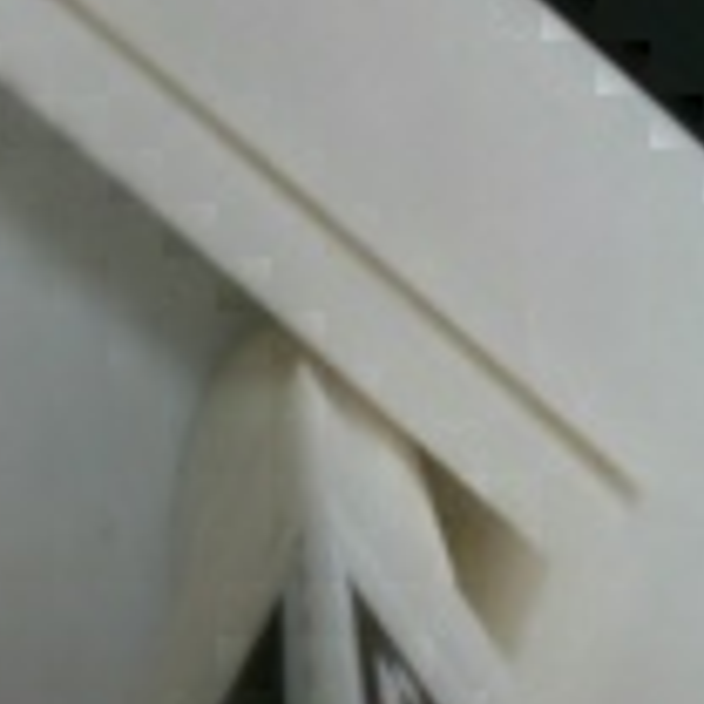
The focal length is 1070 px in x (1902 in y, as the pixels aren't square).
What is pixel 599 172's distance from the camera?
0.115m

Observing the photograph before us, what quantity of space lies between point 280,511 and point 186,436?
0.156 ft

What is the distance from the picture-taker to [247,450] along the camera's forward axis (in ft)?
0.390

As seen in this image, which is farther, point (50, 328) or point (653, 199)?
point (50, 328)

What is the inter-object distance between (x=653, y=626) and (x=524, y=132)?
0.035m

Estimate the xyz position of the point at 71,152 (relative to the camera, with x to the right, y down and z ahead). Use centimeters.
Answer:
(-3.6, -1.4, 13.3)

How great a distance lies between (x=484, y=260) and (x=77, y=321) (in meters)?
0.054

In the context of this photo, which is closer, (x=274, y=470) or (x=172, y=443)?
(x=274, y=470)

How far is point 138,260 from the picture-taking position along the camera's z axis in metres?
0.136

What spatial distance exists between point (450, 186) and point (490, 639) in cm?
3.0

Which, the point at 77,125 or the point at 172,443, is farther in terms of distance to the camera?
the point at 172,443

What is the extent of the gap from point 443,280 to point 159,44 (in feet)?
0.108

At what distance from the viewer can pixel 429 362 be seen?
11.6 cm

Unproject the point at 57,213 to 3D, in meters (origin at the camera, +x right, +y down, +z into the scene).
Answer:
(-0.038, -0.010, 0.134)

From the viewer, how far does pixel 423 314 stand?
0.379ft

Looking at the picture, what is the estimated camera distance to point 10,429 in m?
0.138

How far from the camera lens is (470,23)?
0.364ft

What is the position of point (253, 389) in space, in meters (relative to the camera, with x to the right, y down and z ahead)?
(-0.012, 0.002, 0.127)

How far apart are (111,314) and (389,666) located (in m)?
0.063

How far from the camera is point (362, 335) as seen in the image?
0.376ft

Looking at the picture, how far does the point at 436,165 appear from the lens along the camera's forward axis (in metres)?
0.113
